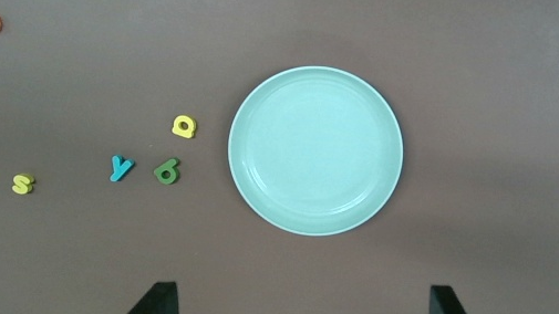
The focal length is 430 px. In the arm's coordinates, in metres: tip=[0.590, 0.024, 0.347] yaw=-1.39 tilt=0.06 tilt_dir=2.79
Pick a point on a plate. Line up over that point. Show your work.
Plate: pixel (314, 147)
Spot straight below the gripper: (333, 139)
Gap right in the image ≈ -0.021 m
Gap up in the image ≈ -0.009 m
Image right, in the arm's axes = (cos(yaw), sin(yaw)) = (cos(-1.39), sin(-1.39)) = (0.180, -0.984)
Image up, in the arm's axes = (-sin(yaw), cos(yaw)) = (0.984, 0.180)
Move = gap right × image right + gap up × image up = -0.021 × (0.180, -0.984) + (-0.009) × (0.984, 0.180) = (-0.013, 0.019) m
Target = tip + move = (0.590, 0.024) + (-0.013, 0.019) = (0.577, 0.043) m
Distance to move = √((-0.013)² + 0.019²) = 0.023 m
Already lined up (within 0.02 m)? 0.023 ≥ 0.02, so no
